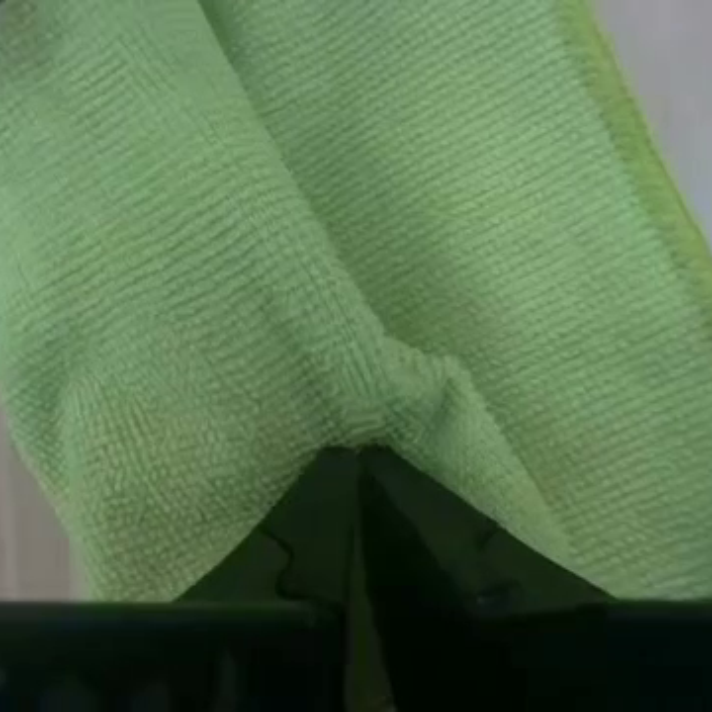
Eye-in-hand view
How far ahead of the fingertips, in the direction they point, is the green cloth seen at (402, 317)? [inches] 0.6 in.
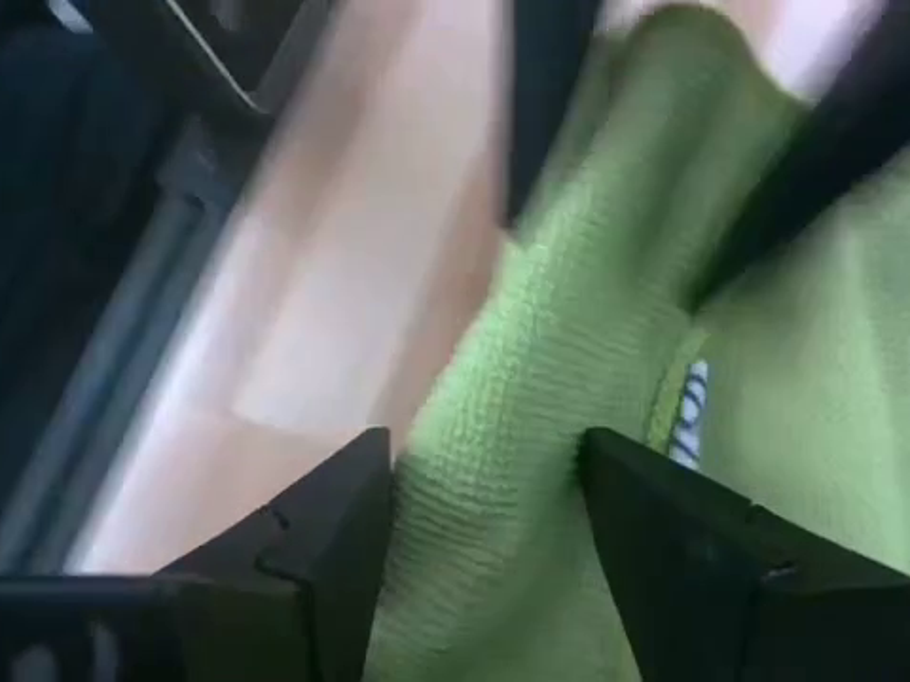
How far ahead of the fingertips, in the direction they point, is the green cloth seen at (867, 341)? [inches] 0.5 in.
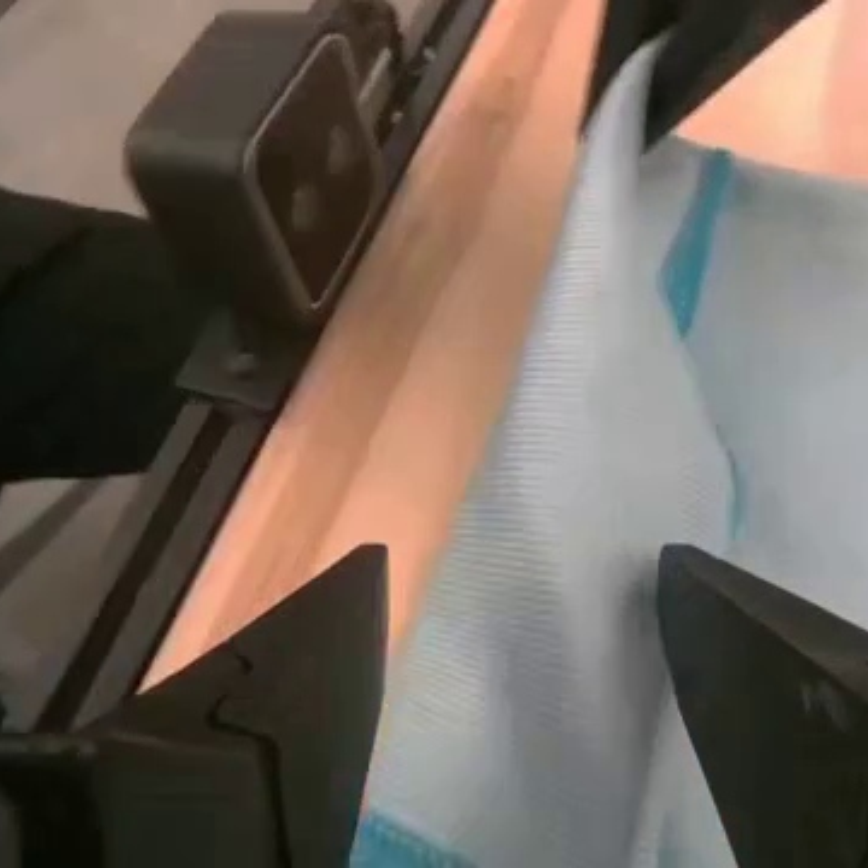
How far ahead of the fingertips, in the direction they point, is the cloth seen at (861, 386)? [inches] 2.4 in.
